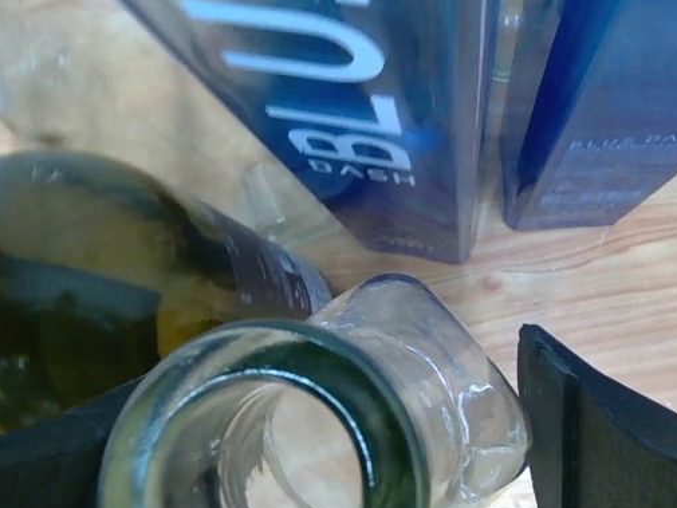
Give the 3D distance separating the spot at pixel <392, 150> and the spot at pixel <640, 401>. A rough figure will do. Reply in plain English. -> approx 8 cm
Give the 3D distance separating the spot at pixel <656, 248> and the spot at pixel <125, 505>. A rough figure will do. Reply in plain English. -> approx 29 cm
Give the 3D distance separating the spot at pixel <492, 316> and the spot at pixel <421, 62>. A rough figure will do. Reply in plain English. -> approx 23 cm
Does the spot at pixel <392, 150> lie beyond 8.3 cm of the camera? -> yes
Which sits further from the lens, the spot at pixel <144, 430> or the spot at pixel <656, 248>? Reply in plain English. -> Farther: the spot at pixel <656, 248>
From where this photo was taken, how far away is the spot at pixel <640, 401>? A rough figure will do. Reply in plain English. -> The spot at pixel <640, 401> sits about 9 cm away.
